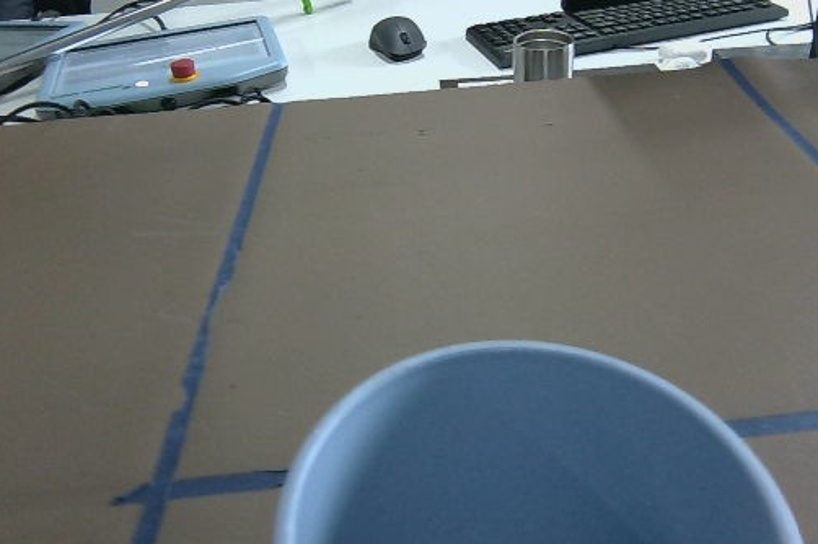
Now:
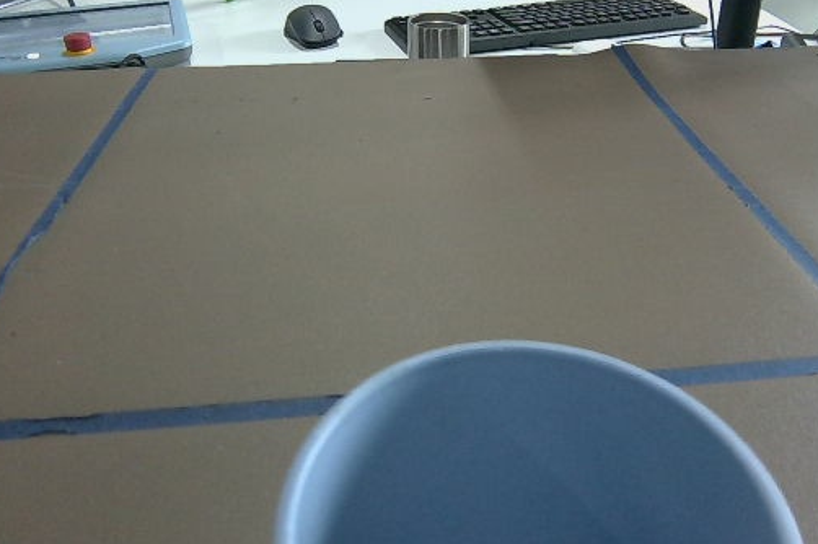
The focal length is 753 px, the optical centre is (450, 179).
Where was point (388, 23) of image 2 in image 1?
[471, 31]
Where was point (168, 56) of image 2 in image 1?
[266, 77]
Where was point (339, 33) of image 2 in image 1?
[424, 43]
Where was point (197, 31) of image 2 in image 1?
[287, 49]
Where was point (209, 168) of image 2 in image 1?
[361, 208]
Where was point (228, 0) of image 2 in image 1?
[308, 13]
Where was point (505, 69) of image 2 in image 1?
[617, 89]
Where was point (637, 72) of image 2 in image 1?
[751, 88]
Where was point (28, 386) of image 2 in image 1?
[261, 438]
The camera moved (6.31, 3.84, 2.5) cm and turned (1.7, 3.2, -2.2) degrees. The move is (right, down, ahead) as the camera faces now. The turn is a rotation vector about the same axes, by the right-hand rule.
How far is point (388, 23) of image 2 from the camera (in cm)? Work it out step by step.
Match in image 1: (471, 31)
Lens distortion: small
Without the rotation = (471, 31) rotated by (-1.7, -3.2, 2.2) degrees = (434, 54)
Shift in x = 434 − 388 = 46 px
Pixels from centre = 434 − 450 = -16 px
Depth = (focal length × move right − pixels from centre × move ahead) ÷ shift = (753 × 6.31 − (-16) × 2.5) ÷ 46 = (4751.43 − (-40)) ÷ 46 = 4791.43 ÷ 46 = 104.2 cm
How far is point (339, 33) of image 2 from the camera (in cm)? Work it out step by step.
Match in image 1: (424, 43)
Lens distortion: small
Without the rotation = (424, 43) rotated by (-1.7, -3.2, 2.2) degrees = (387, 64)
Shift in x = 387 − 339 = 48 px
Pixels from centre = 387 − 450 = -63 px
Depth = (focal length × move right − pixels from centre × move ahead) ÷ shift = (753 × 6.31 − (-63) × 2.5) ÷ 48 = (4751.43 − (-157.5)) ÷ 48 = 4908.93 ÷ 48 = 102.3 cm
